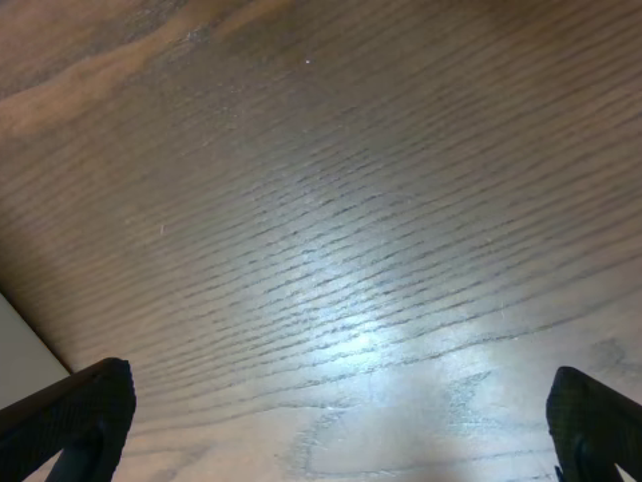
- which farther pixel (162, 165) or pixel (570, 119): Pixel (162, 165).
- closer one (pixel (609, 451), pixel (199, 264)): Pixel (609, 451).
- true distance pixel (199, 264) to pixel (609, 451): 16.8 cm.
- pixel (260, 317) to pixel (162, 165) dist: 8.2 cm.
- pixel (260, 317) or pixel (233, 454) in front: Pixel (260, 317).
- depth at pixel (440, 395): 21.2 cm.
